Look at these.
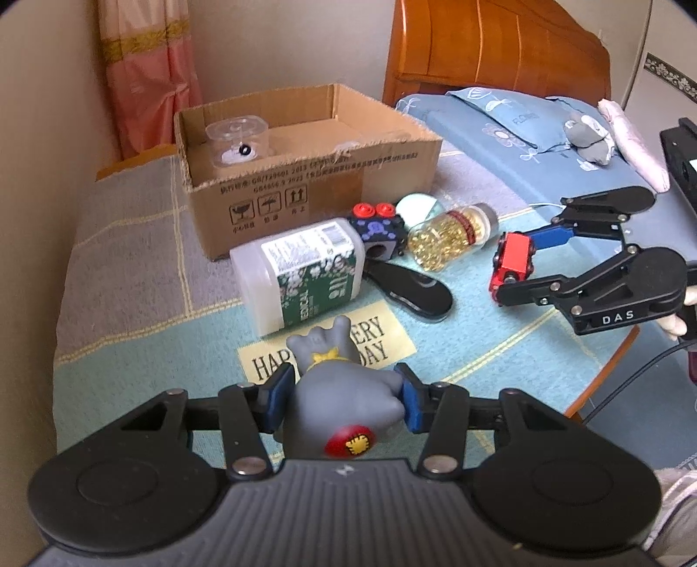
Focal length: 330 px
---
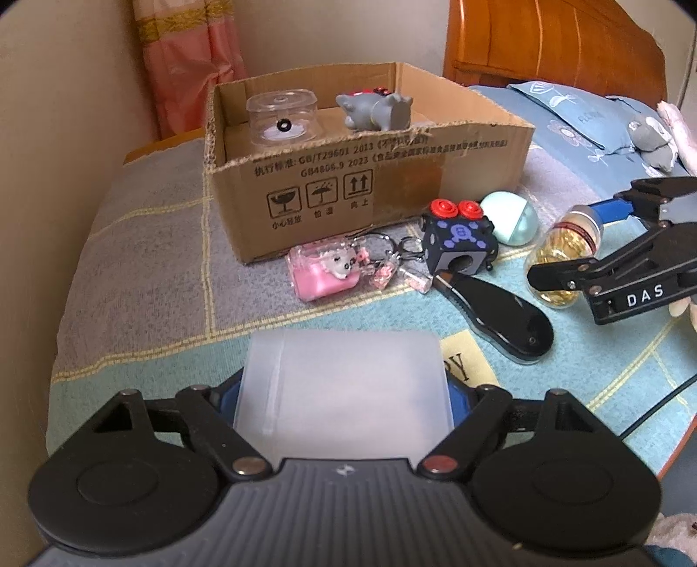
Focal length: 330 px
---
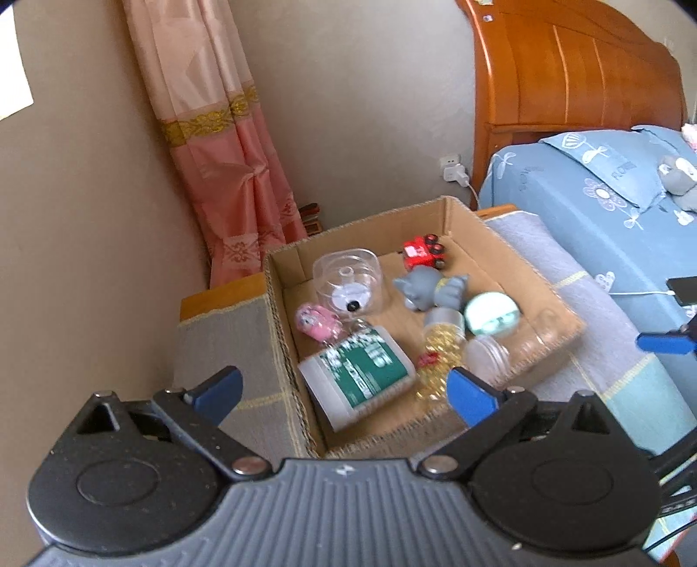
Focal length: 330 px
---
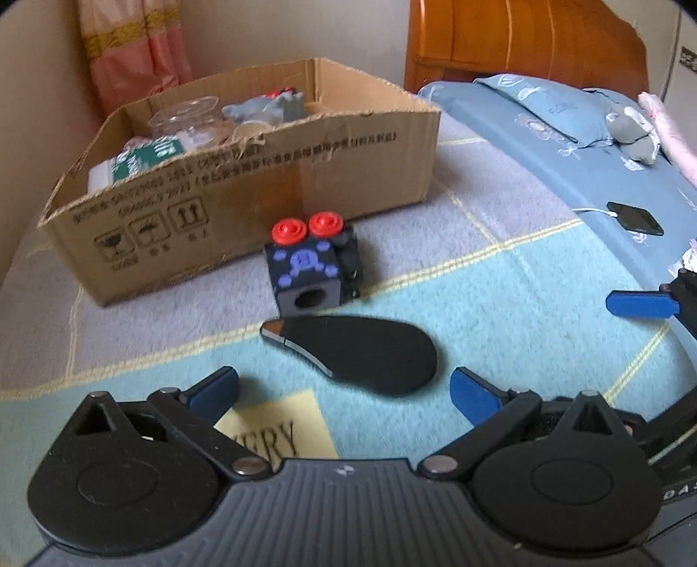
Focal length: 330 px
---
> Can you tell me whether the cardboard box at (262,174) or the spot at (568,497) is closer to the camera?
spot at (568,497)
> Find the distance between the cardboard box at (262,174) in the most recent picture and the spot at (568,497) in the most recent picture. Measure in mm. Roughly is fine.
180
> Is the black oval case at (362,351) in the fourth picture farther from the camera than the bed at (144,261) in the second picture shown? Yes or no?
No.
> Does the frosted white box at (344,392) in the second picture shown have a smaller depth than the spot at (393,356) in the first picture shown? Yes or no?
Yes.
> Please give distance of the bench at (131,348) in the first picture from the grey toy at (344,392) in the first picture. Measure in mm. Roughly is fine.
187
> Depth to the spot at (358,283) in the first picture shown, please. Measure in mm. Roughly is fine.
235
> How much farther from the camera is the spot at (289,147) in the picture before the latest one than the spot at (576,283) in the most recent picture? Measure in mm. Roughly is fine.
750
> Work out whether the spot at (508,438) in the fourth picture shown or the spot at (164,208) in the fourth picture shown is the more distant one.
spot at (164,208) in the fourth picture shown
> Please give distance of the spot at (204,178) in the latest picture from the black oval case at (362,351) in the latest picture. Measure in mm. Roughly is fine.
117
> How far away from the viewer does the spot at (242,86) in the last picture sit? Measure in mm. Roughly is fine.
311
